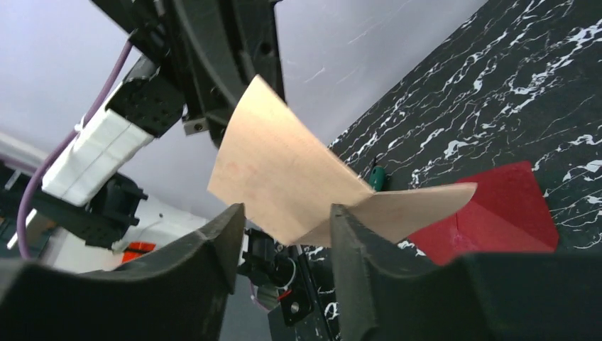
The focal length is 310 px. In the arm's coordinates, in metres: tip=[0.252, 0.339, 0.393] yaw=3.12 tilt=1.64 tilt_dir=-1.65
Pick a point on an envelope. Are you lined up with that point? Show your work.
Envelope: pixel (279, 173)
Going straight down, the gripper lands at: (296, 218)
Offset right in the picture ~ 0.007 m, ignoring height (the point only appears left of the landing spot because of the viewpoint)
Offset up in the picture ~ 0.012 m
Picture right, in the arm's axes = (cos(yaw), sin(yaw)) = (cos(3.12), sin(3.12)) = (-1.000, 0.022)
Picture up, in the arm's axes = (-sin(yaw), cos(yaw)) = (-0.022, -1.000)
Move = offset right * picture right + offset up * picture up = 0.007 * (-1.000, 0.022) + 0.012 * (-0.022, -1.000) = (-0.007, -0.012) m
Target = tip + move = (0.252, 0.339) + (-0.007, -0.012) = (0.245, 0.327) m
Length of the move = sqrt((-0.007)**2 + (-0.012)**2) = 0.014 m
Lined up (within 0.02 m)? 0.014 < 0.02, so yes
